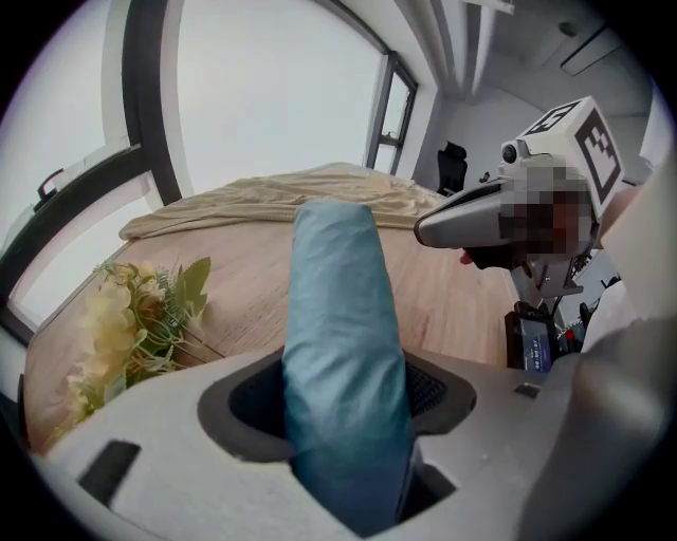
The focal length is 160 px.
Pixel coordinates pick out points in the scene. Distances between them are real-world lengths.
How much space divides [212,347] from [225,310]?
41 mm

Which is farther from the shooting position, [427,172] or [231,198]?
[427,172]

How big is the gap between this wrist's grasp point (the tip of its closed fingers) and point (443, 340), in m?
0.12

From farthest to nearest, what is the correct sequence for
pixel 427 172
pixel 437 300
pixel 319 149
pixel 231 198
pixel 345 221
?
pixel 427 172 → pixel 319 149 → pixel 231 198 → pixel 437 300 → pixel 345 221

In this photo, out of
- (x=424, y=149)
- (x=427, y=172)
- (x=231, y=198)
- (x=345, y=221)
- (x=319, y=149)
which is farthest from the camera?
(x=427, y=172)

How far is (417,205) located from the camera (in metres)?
0.40

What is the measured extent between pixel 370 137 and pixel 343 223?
1.77m

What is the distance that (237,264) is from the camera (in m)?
0.19

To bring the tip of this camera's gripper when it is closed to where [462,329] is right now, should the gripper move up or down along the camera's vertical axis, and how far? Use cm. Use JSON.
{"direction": "down", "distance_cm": 2.2}

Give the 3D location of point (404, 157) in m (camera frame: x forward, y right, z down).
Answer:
(1.970, 0.990, -1.642)

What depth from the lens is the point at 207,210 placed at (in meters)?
0.26

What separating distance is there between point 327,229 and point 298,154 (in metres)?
1.06

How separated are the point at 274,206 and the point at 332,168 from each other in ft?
1.43

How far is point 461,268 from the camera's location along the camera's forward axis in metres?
0.24

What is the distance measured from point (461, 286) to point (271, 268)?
28.1 cm

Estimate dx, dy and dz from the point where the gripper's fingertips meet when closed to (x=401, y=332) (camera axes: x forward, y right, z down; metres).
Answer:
(0.047, 0.060, 0.014)

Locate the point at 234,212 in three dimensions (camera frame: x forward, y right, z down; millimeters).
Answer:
(257, -190, -104)

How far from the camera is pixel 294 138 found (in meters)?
0.77

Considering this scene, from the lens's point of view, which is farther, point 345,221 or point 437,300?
point 437,300

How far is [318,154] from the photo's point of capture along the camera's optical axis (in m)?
0.99

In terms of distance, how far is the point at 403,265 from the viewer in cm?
22.9

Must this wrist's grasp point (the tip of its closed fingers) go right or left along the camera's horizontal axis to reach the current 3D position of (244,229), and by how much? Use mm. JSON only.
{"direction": "left", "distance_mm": 165}

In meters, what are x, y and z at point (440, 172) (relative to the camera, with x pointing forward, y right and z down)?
(1.430, 1.143, -1.072)

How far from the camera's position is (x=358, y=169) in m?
0.63

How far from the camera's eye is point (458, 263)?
0.831 ft

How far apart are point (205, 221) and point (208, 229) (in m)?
0.03

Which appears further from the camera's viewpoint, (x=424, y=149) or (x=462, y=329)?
(x=424, y=149)
